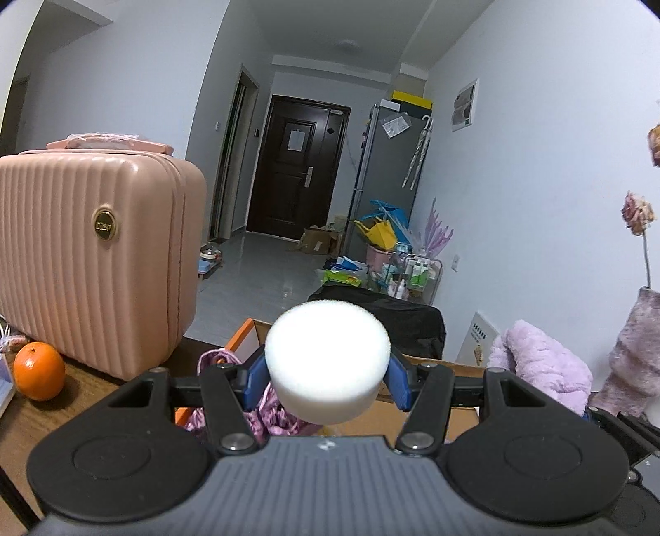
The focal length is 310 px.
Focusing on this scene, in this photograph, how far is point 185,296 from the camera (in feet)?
1.09

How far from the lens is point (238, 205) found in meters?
4.00

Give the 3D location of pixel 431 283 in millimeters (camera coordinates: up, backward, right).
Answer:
(-44, -1875, 646)

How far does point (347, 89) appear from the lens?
396.2cm

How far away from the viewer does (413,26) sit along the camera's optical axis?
215.9 centimetres

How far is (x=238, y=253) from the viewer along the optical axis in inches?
136.11

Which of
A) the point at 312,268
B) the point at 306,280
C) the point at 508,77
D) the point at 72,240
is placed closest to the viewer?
the point at 72,240

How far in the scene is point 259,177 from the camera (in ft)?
14.48

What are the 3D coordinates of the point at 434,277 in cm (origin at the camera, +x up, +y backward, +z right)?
(-0.7, -183.3, 65.7)

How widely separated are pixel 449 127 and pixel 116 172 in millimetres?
2416

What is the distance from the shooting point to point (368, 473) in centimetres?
5.0

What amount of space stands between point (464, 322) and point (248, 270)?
2194mm

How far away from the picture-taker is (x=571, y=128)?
751 mm

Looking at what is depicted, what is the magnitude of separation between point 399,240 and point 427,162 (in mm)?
811

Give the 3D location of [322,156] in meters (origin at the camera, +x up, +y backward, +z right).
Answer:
(1.773, -4.331, -0.093)

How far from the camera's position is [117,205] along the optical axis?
208mm

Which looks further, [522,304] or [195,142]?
[195,142]

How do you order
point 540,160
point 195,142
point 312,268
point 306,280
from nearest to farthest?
point 540,160, point 195,142, point 306,280, point 312,268

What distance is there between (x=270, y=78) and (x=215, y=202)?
7.027 ft

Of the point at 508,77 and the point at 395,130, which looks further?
the point at 395,130

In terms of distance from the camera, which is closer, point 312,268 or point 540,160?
point 540,160

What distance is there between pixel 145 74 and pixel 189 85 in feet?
1.72

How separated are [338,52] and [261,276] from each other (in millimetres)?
3018
